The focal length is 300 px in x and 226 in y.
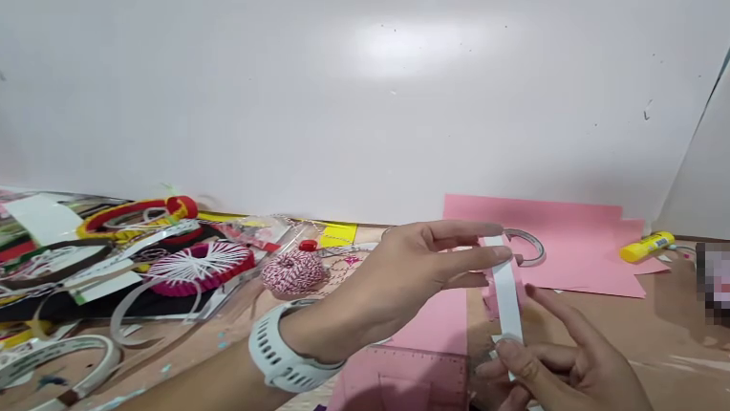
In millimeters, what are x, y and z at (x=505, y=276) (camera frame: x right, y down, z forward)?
(106, 73, 219)

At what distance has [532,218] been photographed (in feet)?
1.542

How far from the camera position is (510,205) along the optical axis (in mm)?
483

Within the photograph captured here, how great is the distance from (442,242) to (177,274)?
372 millimetres

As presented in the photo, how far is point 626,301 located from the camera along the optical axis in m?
0.348

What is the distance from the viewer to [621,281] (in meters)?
0.373

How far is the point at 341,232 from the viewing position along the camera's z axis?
1.863ft

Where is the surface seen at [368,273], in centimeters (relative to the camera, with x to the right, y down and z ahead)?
(0.5, 5.9, 21.4)

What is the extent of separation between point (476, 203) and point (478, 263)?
31.0 cm

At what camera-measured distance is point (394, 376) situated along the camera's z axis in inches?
13.04

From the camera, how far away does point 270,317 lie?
233 millimetres

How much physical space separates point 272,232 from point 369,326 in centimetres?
40.8

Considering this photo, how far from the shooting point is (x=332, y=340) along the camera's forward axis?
0.688 feet

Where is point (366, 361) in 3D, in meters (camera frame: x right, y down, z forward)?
(0.007, 0.211, 0.352)

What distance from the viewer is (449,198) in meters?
0.509

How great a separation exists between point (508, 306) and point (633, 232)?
40.2 cm
